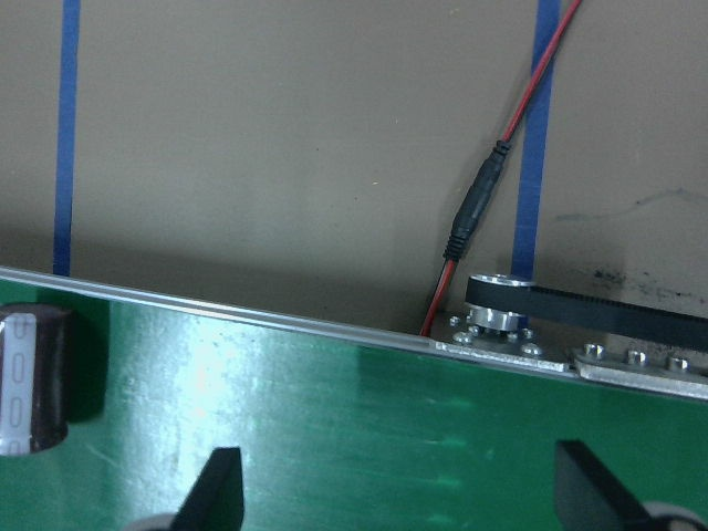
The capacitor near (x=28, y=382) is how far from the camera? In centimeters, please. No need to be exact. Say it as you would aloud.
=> Twenty centimetres.
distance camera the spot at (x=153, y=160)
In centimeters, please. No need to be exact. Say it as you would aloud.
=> Twenty-seven centimetres.
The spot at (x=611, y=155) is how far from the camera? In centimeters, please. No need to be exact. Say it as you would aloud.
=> Twenty-three centimetres.
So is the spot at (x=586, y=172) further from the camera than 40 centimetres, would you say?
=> Nope.
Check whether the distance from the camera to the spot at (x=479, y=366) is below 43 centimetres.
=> Yep.
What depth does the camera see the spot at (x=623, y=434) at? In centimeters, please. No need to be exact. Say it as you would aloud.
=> Eighteen centimetres.
